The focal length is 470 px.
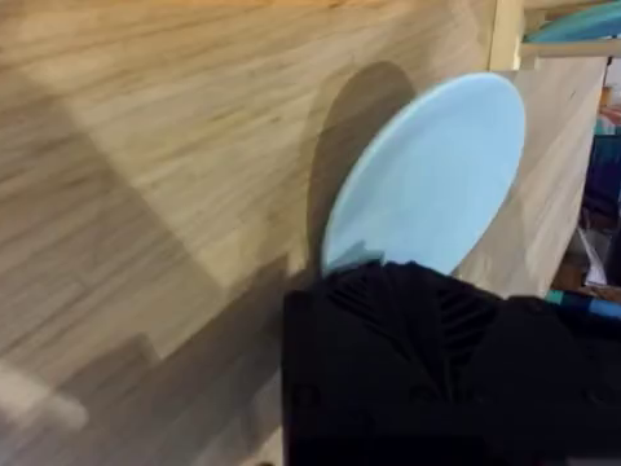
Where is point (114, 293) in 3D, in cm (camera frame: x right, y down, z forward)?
(-4.8, 1.5, 11.1)

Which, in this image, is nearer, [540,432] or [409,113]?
[540,432]

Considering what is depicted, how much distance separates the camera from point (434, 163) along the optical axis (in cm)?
19.3

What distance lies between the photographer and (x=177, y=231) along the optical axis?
124 millimetres

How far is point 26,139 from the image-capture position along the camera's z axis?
0.087m

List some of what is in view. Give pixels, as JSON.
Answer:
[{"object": "teal plate", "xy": [612, 16]}]

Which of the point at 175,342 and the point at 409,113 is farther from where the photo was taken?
the point at 409,113

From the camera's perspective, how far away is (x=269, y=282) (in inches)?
6.44

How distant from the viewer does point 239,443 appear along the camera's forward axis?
167mm

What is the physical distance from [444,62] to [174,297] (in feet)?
0.656

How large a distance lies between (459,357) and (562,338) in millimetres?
37

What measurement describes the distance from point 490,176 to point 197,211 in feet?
0.454

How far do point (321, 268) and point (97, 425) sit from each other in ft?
0.314

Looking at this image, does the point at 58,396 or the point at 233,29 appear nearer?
the point at 58,396

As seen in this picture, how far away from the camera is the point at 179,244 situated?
0.125 m

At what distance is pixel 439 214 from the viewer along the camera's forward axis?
207 mm

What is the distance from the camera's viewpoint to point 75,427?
10.9 centimetres

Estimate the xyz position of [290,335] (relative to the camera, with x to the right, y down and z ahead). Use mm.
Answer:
(-6, 32, 148)
